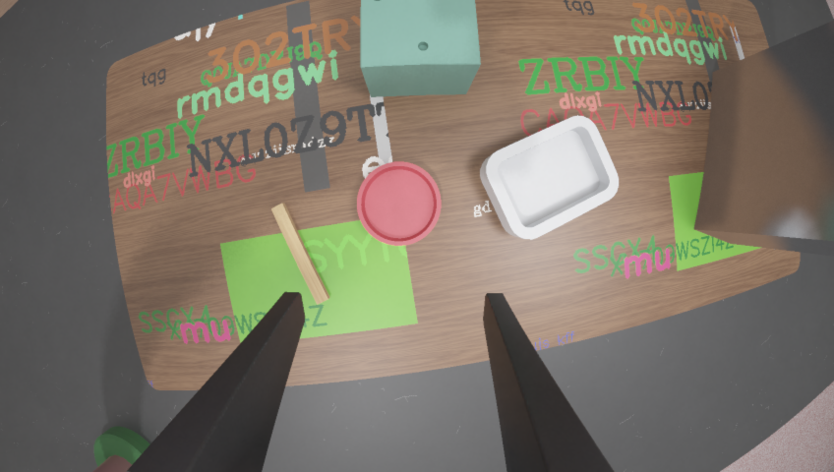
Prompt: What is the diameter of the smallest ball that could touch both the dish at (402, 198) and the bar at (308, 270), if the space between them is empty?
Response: 47 millimeters

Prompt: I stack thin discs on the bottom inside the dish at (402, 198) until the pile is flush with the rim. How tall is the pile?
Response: 8 millimeters

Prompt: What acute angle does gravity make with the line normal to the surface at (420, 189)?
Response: 0°

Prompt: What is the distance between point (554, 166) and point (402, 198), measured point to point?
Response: 113 millimeters

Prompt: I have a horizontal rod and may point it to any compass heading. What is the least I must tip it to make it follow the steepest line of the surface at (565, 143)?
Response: 0°

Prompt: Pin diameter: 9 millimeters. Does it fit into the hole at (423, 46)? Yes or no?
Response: no

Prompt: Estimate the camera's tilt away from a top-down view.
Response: 3°

